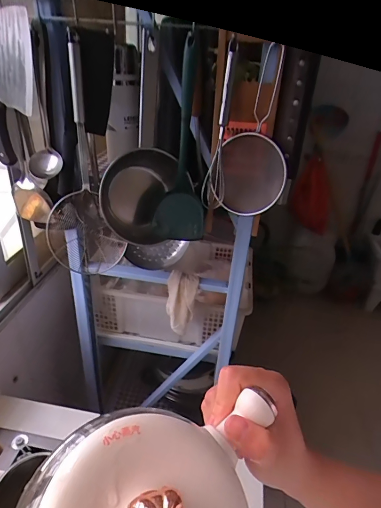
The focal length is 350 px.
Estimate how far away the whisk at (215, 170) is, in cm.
56.8
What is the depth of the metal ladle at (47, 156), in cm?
59.3
